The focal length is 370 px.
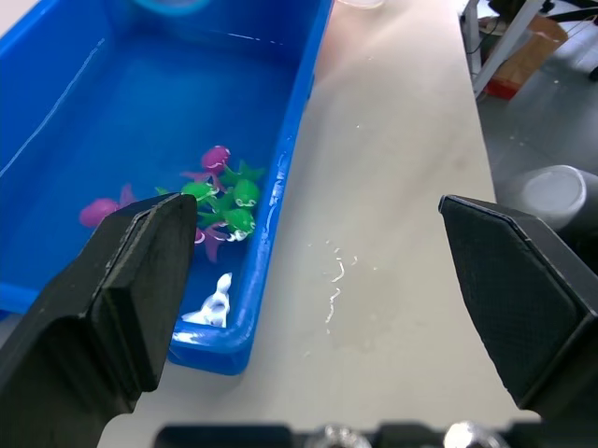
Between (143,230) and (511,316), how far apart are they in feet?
0.237

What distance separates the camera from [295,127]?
214mm

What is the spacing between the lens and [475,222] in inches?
3.21

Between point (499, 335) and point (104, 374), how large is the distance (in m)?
0.076

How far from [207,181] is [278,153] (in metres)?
0.070

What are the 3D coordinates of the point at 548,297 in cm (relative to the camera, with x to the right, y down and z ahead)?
(4.2, 1.3, 6.1)

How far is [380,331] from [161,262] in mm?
209

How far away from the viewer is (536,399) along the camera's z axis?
0.066 m

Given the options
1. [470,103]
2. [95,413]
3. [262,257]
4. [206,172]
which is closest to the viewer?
[95,413]

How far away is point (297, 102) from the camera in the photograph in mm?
224

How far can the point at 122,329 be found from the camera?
0.060m

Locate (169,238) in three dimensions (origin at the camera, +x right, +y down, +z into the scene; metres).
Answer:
(-0.026, 0.003, 0.075)

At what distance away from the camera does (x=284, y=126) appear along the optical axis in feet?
0.698

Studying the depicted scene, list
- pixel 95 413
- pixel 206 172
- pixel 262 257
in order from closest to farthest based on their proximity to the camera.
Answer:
1. pixel 95 413
2. pixel 262 257
3. pixel 206 172

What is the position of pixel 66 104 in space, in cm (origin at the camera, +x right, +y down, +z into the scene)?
(-17.0, -8.7, 26.7)

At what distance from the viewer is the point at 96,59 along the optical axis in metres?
0.288

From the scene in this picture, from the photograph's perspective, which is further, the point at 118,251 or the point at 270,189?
the point at 270,189

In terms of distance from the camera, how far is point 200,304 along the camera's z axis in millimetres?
217

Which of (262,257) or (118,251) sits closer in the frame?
(118,251)

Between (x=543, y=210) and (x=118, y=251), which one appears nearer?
(x=118, y=251)

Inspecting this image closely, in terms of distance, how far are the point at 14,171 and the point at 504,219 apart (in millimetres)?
279

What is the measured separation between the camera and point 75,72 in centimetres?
27.1
